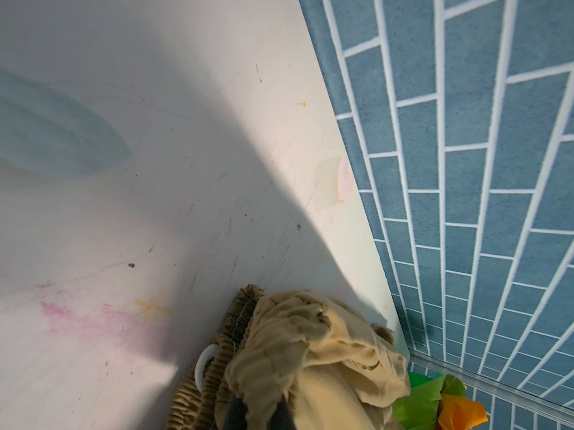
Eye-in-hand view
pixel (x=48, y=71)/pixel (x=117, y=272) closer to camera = Pixel (x=48, y=71).
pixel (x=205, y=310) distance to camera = 16 centimetres.
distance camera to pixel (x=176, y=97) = 13 centimetres.
